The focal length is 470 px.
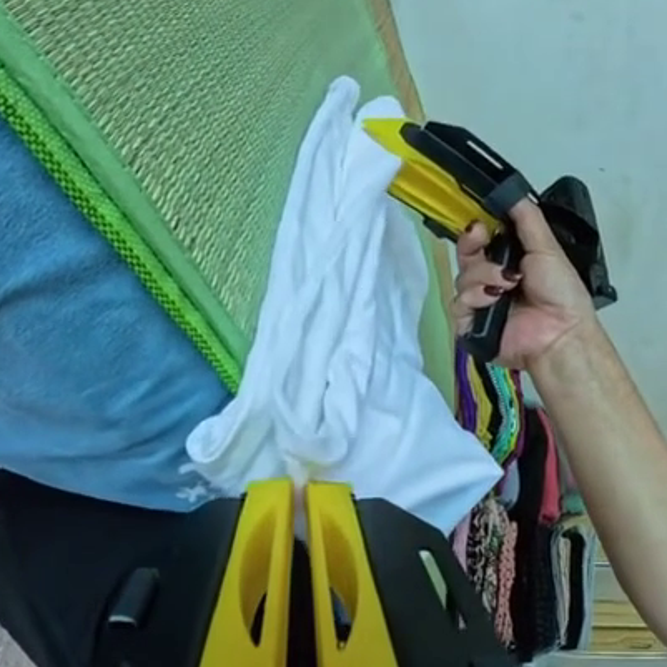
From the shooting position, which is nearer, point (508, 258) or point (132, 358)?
point (132, 358)

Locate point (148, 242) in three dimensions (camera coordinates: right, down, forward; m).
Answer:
(-0.068, -0.038, 0.173)

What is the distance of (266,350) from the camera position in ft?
0.744

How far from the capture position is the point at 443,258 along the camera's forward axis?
4.214 ft

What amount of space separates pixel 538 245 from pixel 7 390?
32.7 cm

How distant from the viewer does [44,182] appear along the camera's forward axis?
0.463 ft

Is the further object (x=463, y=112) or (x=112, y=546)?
(x=463, y=112)

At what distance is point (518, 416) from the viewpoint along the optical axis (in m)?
1.351

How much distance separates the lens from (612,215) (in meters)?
1.275

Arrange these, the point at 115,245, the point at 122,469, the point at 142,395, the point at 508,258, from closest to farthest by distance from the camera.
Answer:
the point at 115,245 < the point at 142,395 < the point at 122,469 < the point at 508,258

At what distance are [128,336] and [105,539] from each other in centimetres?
20.1

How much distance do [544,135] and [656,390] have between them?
1.174 metres

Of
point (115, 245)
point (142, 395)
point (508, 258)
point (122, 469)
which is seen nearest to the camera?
point (115, 245)

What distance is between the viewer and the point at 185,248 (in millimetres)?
195

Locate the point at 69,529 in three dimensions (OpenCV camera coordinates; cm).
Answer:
(-21.5, 14.4, 31.4)

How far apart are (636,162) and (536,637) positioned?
4.901ft

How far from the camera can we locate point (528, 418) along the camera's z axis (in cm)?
183.8

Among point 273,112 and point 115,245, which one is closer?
point 115,245

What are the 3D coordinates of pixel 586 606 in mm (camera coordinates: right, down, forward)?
(912, 861, 1295)

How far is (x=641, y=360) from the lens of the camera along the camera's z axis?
5.318ft

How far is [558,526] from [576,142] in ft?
4.142

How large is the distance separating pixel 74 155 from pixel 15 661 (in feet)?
2.795

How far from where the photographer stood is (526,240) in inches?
12.32
